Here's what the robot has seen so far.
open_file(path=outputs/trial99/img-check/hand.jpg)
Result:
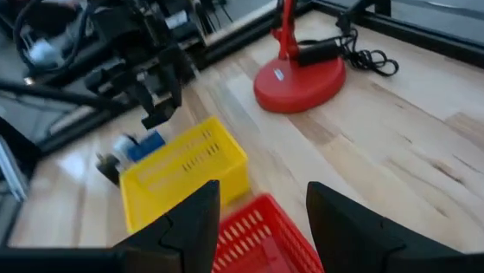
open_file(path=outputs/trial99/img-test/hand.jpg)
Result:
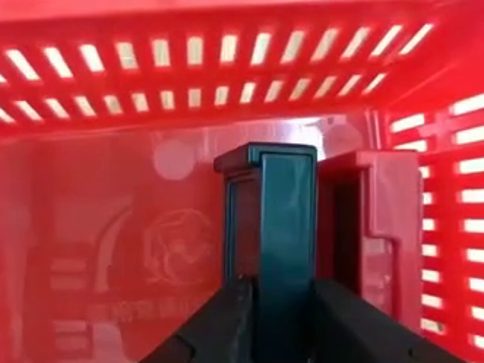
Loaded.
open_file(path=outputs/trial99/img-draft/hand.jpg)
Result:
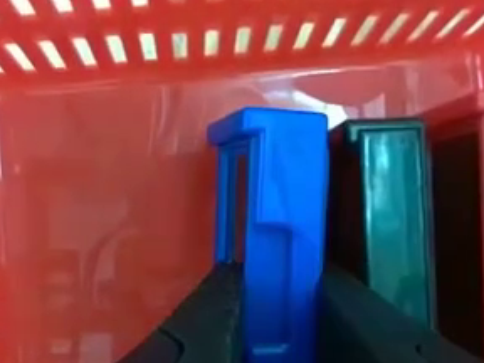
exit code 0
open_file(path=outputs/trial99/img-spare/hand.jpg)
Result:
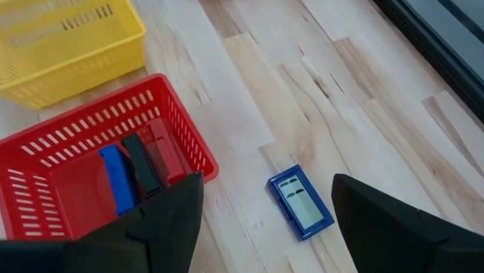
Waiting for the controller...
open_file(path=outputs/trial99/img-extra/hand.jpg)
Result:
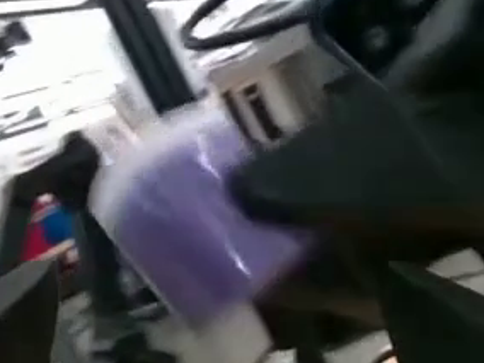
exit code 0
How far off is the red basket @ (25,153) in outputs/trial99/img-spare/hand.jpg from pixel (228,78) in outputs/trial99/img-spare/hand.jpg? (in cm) Roughly 20.8 centimeters.
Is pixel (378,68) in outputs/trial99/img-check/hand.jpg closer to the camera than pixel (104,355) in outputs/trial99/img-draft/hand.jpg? No.
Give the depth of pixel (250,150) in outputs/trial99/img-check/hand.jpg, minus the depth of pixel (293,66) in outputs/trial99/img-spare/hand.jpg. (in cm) 6.3 centimeters.
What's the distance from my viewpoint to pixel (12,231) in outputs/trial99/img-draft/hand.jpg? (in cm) Roughly 12.9 centimeters.
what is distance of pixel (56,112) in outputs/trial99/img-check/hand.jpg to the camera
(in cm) Roughly 72.3 centimeters.
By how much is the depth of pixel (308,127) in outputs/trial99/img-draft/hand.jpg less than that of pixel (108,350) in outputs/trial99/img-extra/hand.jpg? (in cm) 58.9 centimeters.
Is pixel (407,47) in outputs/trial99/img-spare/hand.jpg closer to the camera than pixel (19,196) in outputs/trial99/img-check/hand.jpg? Yes.
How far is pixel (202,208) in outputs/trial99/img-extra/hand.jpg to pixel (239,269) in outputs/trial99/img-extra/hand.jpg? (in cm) Roughly 1.5 centimeters.
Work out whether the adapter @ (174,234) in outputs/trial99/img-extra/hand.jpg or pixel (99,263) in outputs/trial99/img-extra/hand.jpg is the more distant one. Pixel (99,263) in outputs/trial99/img-extra/hand.jpg.
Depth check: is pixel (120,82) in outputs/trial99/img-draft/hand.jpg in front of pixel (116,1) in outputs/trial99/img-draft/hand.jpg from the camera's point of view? No.
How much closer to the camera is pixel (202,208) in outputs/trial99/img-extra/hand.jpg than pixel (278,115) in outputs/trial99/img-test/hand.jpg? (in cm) 2.5 centimeters.
